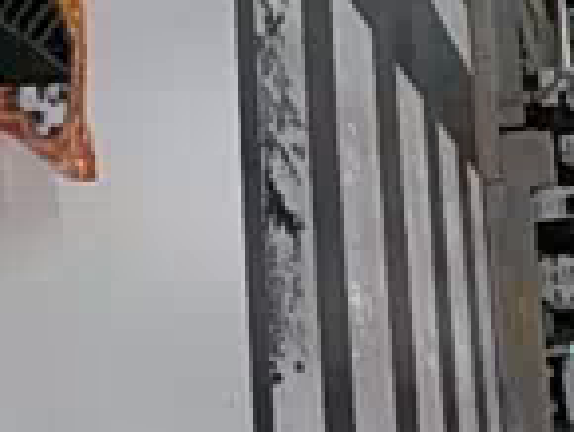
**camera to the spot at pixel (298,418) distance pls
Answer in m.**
2.64m

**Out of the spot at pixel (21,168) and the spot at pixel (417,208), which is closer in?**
the spot at pixel (21,168)

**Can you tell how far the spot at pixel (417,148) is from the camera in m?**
4.57m

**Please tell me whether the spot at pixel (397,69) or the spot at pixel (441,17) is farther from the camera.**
the spot at pixel (441,17)

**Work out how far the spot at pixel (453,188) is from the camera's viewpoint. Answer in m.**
5.43m

